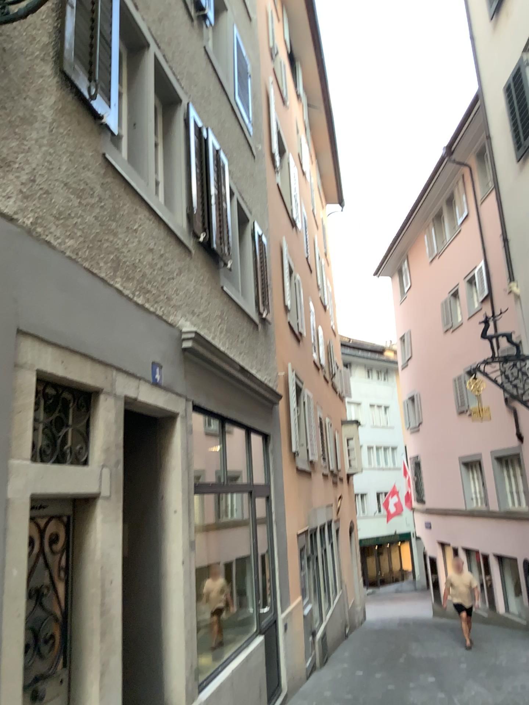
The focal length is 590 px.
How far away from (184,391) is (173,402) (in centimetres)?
28

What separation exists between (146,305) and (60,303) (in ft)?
3.45

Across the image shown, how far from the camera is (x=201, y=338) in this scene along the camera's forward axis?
492cm

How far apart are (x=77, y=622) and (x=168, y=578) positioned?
1.31m

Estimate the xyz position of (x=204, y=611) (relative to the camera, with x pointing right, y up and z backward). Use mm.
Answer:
(-477, -2018, -4551)

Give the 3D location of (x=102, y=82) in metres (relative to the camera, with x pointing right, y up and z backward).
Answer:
(-1.00, 1.64, -3.60)

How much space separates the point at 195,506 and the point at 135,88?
3302mm

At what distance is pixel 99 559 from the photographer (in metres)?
3.21

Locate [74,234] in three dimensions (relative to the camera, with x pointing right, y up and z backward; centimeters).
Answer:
(-106, 65, -327)

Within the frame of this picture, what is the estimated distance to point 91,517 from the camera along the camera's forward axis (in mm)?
3232

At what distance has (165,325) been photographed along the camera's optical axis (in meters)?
4.37

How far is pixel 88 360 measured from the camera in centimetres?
331

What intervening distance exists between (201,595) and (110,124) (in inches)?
136

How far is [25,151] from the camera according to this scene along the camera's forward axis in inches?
113

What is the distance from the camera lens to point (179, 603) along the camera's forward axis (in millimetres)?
4332

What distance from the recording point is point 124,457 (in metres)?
4.43

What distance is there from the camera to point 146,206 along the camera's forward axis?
4.32 m
